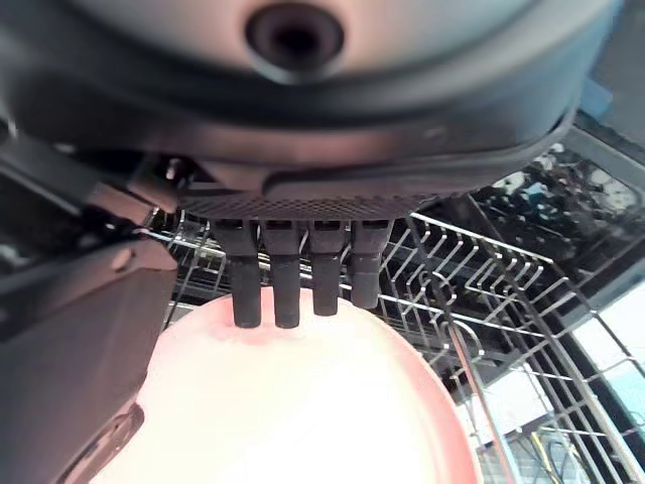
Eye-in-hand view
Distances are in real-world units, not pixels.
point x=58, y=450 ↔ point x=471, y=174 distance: 11 centimetres
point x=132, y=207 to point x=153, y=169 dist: 1 centimetre
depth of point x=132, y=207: 6 centimetres
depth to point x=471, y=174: 6 centimetres
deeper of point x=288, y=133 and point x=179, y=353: point x=179, y=353
